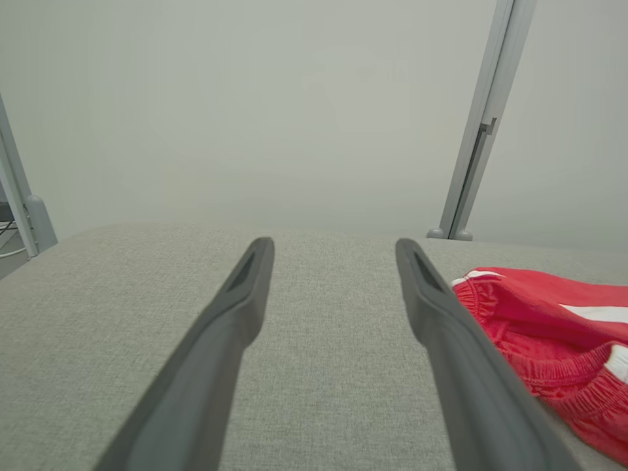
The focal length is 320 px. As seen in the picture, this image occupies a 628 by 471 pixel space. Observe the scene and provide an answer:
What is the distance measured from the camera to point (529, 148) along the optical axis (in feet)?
2.081

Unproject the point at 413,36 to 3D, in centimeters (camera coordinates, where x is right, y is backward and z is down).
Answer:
(18.3, -56.3, -36.7)

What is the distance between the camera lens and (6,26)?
629 millimetres

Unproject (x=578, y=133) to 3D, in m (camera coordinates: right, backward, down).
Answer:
(0.550, -0.605, -0.213)

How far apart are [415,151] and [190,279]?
0.521 metres

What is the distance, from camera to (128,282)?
13.49 inches

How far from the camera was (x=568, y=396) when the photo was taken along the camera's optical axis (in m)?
0.194

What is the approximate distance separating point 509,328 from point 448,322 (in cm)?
24.3

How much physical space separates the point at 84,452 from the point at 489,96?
749 millimetres

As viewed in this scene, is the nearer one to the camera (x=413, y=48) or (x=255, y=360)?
(x=255, y=360)

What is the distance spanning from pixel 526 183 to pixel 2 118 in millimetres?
1168

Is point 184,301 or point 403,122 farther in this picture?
point 403,122

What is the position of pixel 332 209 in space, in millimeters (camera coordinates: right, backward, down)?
(45, -755, -61)

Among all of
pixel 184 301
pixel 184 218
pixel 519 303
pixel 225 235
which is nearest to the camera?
pixel 519 303

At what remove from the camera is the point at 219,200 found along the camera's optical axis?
77.6 cm

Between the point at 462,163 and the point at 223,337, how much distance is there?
0.713 metres

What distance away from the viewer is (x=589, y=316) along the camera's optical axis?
25.7 cm

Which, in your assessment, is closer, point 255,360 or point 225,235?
point 255,360

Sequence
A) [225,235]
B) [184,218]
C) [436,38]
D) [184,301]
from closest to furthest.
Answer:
[184,301], [225,235], [436,38], [184,218]

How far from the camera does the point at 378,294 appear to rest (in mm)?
324

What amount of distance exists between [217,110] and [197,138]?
0.255 feet

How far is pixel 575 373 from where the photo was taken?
0.654 feet

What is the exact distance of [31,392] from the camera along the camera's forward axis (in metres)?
0.233
